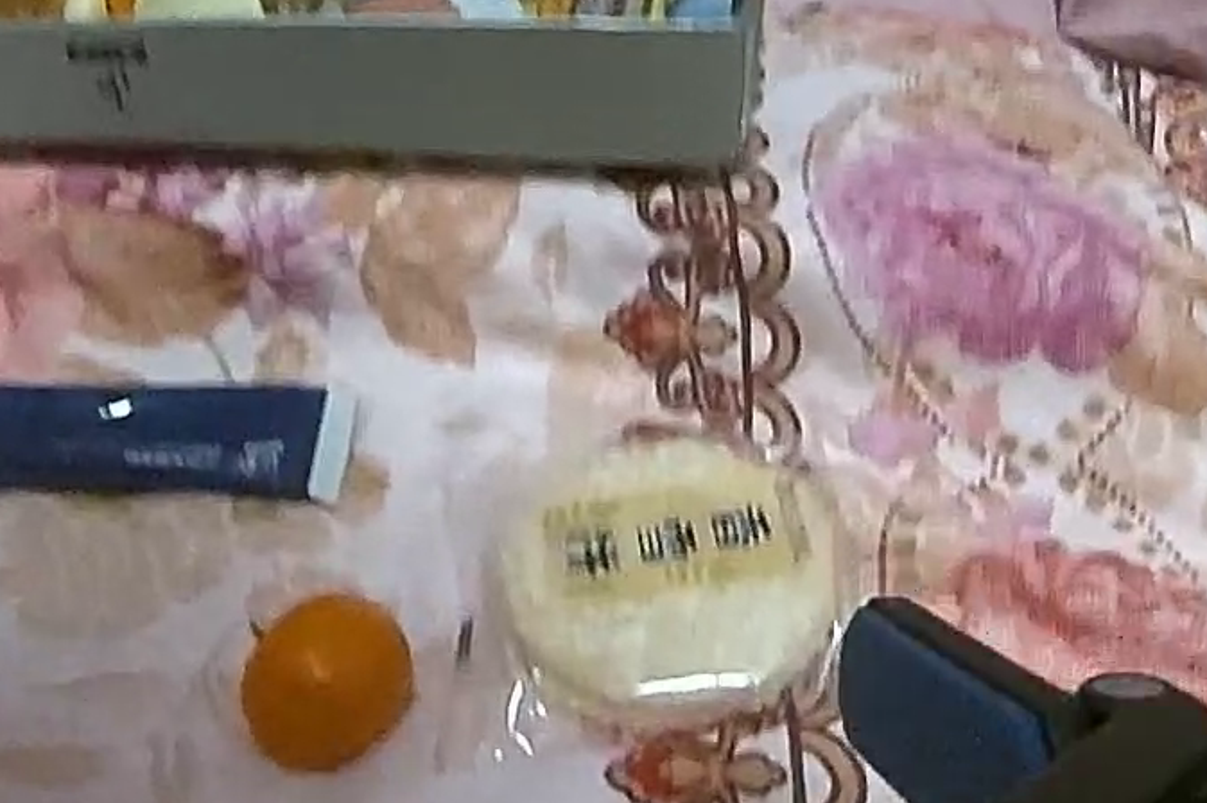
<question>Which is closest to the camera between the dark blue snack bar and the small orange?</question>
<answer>The small orange</answer>
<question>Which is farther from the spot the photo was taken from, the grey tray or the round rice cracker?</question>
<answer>The grey tray</answer>
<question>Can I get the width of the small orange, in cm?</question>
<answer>3.5 cm</answer>
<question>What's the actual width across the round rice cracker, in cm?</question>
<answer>7.0 cm</answer>
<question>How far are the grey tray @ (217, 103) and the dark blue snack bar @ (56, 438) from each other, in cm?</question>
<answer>9.7 cm</answer>
